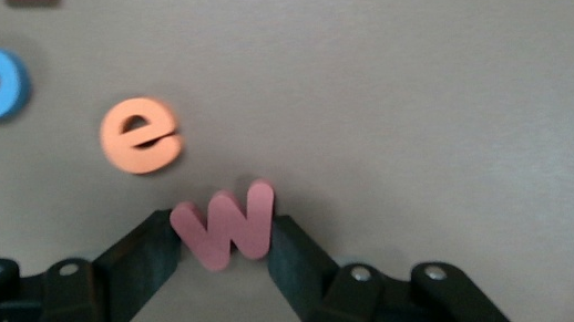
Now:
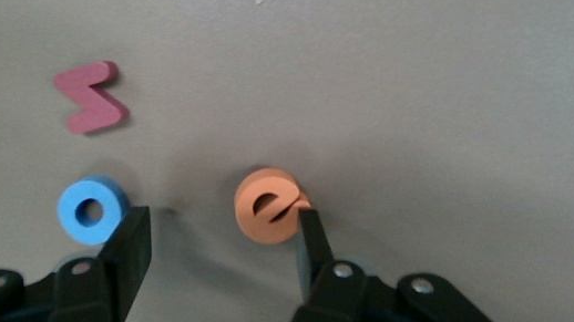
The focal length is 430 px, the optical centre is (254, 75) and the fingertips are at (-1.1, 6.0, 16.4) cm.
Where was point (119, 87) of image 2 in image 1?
out of view
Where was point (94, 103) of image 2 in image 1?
out of view
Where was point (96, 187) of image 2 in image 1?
out of view
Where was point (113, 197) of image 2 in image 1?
[14, 73]
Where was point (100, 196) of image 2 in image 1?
[1, 69]
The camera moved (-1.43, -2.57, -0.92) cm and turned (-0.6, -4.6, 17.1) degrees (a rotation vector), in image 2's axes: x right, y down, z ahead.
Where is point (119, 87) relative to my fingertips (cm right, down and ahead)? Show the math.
In image 1: out of view, so can't triangulate
Depth by eye ~ 16.7 cm
Right of the camera = (x - centre x) * depth / focal length = (119 - 254) * 16.7 / 430 = -5.2 cm
Down from the camera = (y - centre y) * depth / focal length = (87 - 75) * 16.7 / 430 = 0.5 cm
From the fingertips = (right, down, depth) - fingertips = (-5.2, 0.5, 16.7) - (-1.1, 6.0, 16.4) = (-4.1, -5.5, 0.3) cm
Would the fingertips close on that exact spot? no
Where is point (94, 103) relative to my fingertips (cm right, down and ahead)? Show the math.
In image 1: out of view, so can't triangulate
Depth by eye ~ 16.0 cm
Right of the camera = (x - centre x) * depth / focal length = (94 - 254) * 16.0 / 430 = -6.0 cm
Down from the camera = (y - centre y) * depth / focal length = (103 - 75) * 16.0 / 430 = 1.0 cm
From the fingertips = (right, down, depth) - fingertips = (-6.0, 1.0, 16.0) - (-1.1, 6.0, 16.4) = (-4.9, -5.0, -0.4) cm
Would the fingertips close on that exact spot? no
